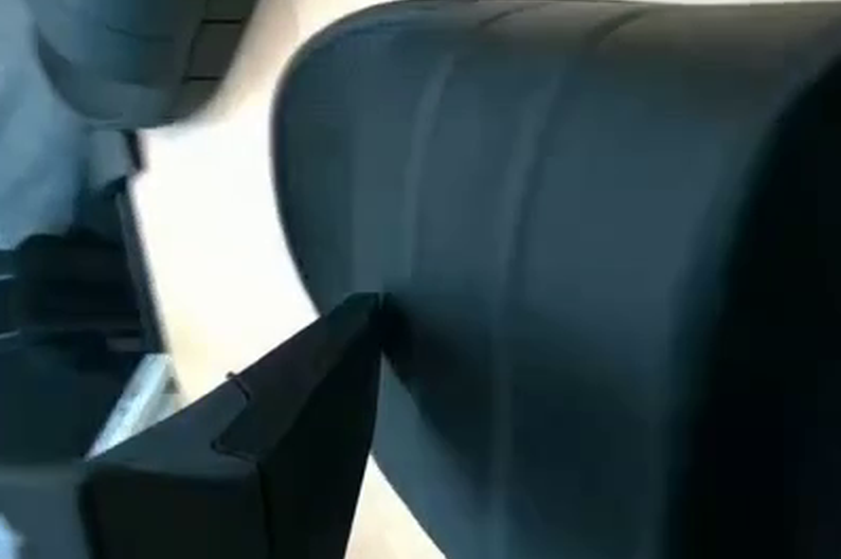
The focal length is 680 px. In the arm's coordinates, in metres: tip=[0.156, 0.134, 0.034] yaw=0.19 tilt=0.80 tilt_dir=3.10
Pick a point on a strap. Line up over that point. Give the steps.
Strap: pixel (467, 284)
Spot straight below the gripper: (516, 317)
Error right in the picture ≈ 0.003 m
Error up in the picture ≈ 0.010 m
Picture right, in the arm's axes = (cos(yaw), sin(yaw)) = (cos(0.19), sin(0.19)) = (0.982, 0.189)
Picture up, in the arm's axes = (-sin(yaw), cos(yaw)) = (-0.189, 0.982)
Move = error right * picture right + error up * picture up = 0.003 * (0.982, 0.189) + 0.010 * (-0.189, 0.982) = (0.001, 0.010) m
Goal = tip + move = (0.156, 0.134) + (0.001, 0.010) = (0.157, 0.144) m
Length of the move = sqrt(0.001^2 + 0.010^2) = 0.010 m
Lined up to begin with (within 0.02 m)? 0.010 < 0.02, so yes
